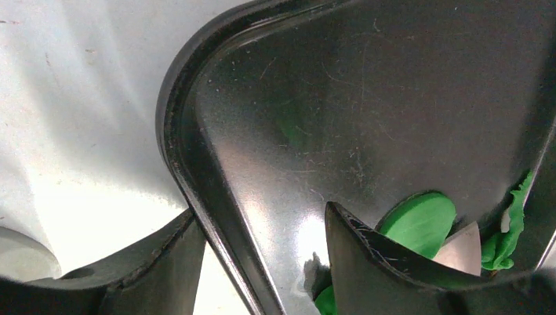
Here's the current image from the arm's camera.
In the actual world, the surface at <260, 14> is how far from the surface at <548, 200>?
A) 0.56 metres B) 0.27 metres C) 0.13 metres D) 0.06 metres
B)
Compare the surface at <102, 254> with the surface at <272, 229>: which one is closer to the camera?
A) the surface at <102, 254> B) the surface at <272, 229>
A)
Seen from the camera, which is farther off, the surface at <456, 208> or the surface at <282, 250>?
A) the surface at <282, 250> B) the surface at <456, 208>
B)
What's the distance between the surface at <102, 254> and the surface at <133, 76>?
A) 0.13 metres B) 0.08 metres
B)
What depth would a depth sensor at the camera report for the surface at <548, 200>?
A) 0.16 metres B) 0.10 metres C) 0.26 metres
C)
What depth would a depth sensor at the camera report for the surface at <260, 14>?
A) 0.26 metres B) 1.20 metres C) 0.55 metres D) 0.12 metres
D)
